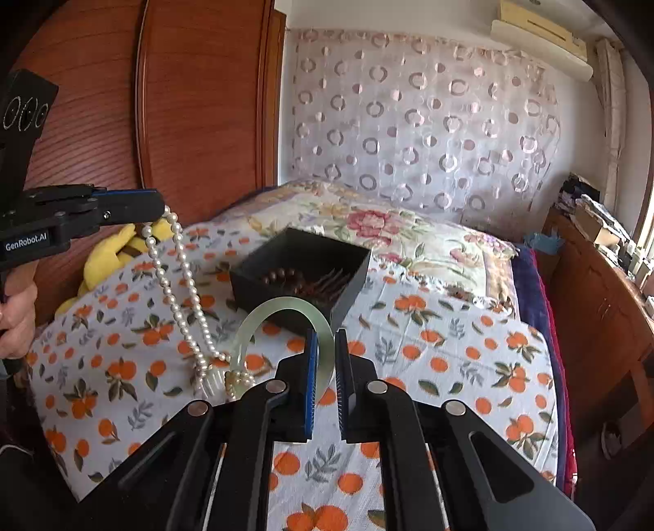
Tell me which of the spot at pixel column 196, row 393 and the spot at pixel column 348, row 267 is more distant from the lens. The farther one is the spot at pixel column 348, row 267.
The spot at pixel column 356, row 462 — depth? Answer in centimetres. Approximately 16.3 cm.
So how far away from us is the spot at pixel column 381, row 109 in this picture? Answer in centimetres. 166.2 cm, roughly.
Of the spot at pixel column 421, row 331 and the spot at pixel column 407, row 94, which one is farther from the camera? The spot at pixel column 407, row 94, by depth.
How far off is the spot at pixel column 407, row 94 from the spot at pixel column 356, row 462? Answer in centimetres. They're about 214.5 cm apart.
